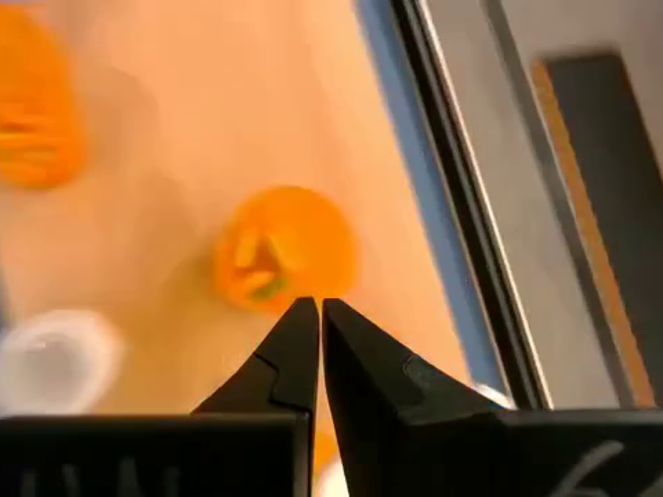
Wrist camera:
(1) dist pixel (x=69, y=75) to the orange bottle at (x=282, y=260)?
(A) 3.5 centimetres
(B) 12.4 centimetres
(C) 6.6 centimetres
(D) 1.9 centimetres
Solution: (B) 12.4 centimetres
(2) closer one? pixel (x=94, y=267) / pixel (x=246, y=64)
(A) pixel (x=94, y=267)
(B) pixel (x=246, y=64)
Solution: (A) pixel (x=94, y=267)
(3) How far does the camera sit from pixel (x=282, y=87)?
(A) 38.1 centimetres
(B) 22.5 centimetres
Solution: (B) 22.5 centimetres
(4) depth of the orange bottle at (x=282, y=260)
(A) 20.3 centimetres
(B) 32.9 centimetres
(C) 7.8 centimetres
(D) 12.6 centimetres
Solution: (A) 20.3 centimetres
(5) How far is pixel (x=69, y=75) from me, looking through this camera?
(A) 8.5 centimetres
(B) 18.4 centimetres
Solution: (B) 18.4 centimetres
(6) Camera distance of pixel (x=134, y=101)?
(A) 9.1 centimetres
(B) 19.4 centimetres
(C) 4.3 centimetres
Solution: (B) 19.4 centimetres
